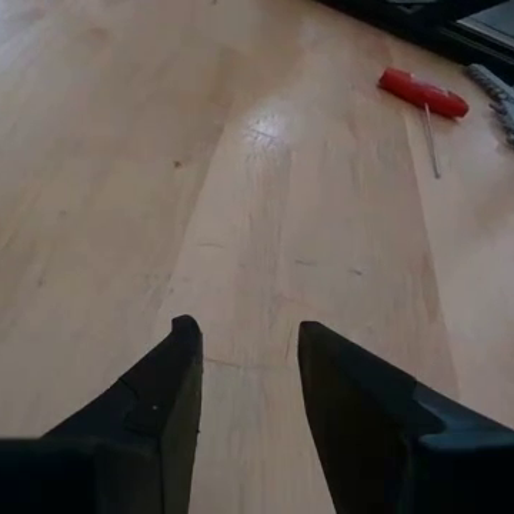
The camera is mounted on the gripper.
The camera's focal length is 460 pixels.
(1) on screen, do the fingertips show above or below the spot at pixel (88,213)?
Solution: Below.
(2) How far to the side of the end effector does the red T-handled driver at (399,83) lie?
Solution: Right 14.7 centimetres.
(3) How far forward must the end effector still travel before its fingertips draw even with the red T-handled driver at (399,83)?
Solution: 30.4 centimetres.
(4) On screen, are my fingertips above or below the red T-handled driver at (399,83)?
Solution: Below.
